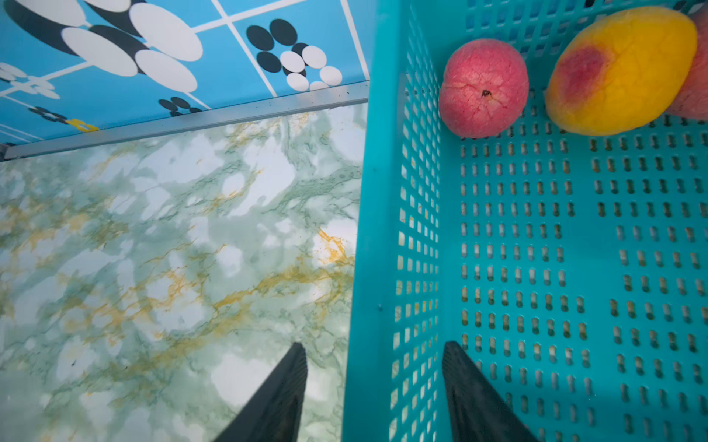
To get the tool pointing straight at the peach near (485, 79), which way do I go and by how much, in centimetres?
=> right: 7.3 cm, then up: 9.1 cm
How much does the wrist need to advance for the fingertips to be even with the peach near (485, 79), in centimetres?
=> 11.7 cm
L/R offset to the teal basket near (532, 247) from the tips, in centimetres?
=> right: 11.8 cm
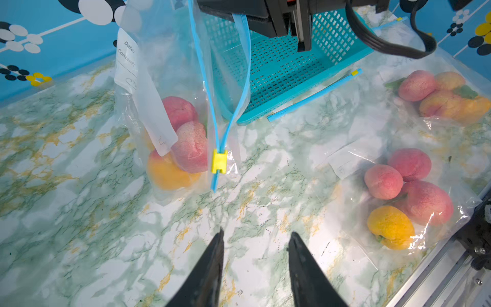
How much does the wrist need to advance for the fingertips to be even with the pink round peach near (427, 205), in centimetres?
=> 14.8 cm
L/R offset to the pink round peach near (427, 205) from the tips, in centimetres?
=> right: 28.8 cm
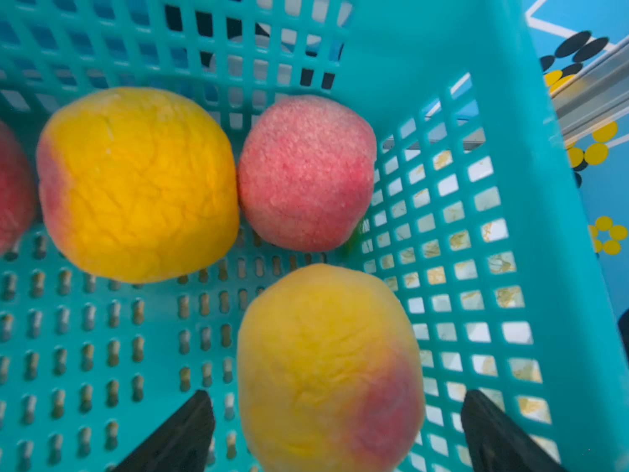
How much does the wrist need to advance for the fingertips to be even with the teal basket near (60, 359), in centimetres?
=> 2.2 cm
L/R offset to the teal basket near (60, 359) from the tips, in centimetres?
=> left: 11.4 cm
